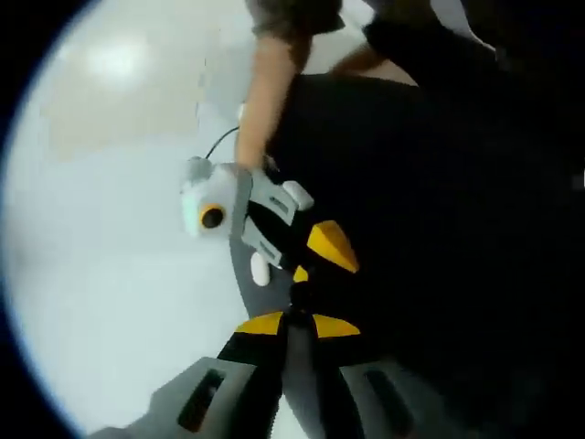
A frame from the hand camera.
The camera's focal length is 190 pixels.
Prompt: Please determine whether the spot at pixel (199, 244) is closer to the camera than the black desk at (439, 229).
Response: no

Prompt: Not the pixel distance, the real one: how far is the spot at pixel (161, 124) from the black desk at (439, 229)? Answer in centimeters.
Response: Looks like 69.0 centimeters.

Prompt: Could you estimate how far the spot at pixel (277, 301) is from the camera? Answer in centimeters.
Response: Roughly 33.1 centimeters from the viewpoint.

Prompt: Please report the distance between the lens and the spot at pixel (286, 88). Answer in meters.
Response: I'd estimate 0.213 meters.

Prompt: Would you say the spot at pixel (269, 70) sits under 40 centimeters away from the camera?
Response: yes

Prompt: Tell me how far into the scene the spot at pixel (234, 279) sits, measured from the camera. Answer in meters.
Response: The camera is 0.757 meters from the spot at pixel (234, 279).

